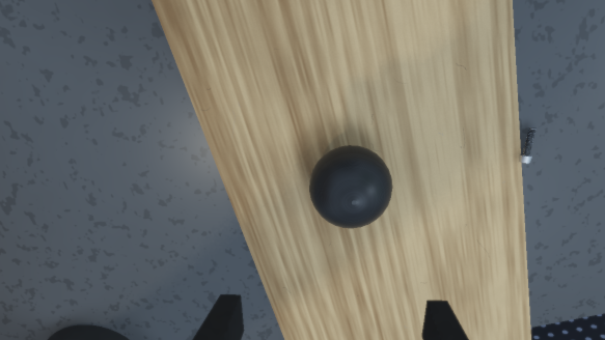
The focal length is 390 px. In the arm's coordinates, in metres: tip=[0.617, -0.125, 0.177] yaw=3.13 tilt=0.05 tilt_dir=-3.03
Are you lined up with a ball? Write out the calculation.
Ball: pixel (351, 187)
Where the gripper would land: (327, 198)
Gap right in the picture ≈ 0.013 m
Gap up in the picture ≈ 0.008 m
Picture right, in the arm's axes = (cos(yaw), sin(yaw)) = (cos(3.13), sin(3.13)) = (-1.000, 0.012)
Picture up, in the arm's axes = (-sin(yaw), cos(yaw)) = (-0.012, -1.000)
Move = gap right × picture right + gap up × picture up = 0.013 × (-1.000, 0.012) + 0.008 × (-0.012, -1.000) = (-0.013, -0.008) m
Target = tip + move = (0.617, -0.125) + (-0.013, -0.008) = (0.604, -0.133) m
Length of the move = √((-0.013)² + (-0.008)²) = 0.015 m
Lined up (within 0.02 m)? 0.015 < 0.02, so yes
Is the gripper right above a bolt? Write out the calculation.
Bolt: pixel (527, 146)
Where the gripper would land: (327, 198)
Gap right in the picture ≈ 0.138 m
Gap up in the picture ≈ 0.023 m
Picture right, in the arm's axes = (cos(yaw), sin(yaw)) = (cos(3.13), sin(3.13)) = (-1.000, 0.012)
Picture up, in the arm's axes = (-sin(yaw), cos(yaw)) = (-0.012, -1.000)
Move = gap right × picture right + gap up × picture up = 0.138 × (-1.000, 0.012) + 0.023 × (-0.012, -1.000) = (-0.138, -0.021) m
Target = tip + move = (0.617, -0.125) + (-0.138, -0.021) = (0.479, -0.146) m
Length of the move = √((-0.138)² + (-0.021)²) = 0.140 m
Lined up (within 0.02 m)? 0.140 ≥ 0.02, so no
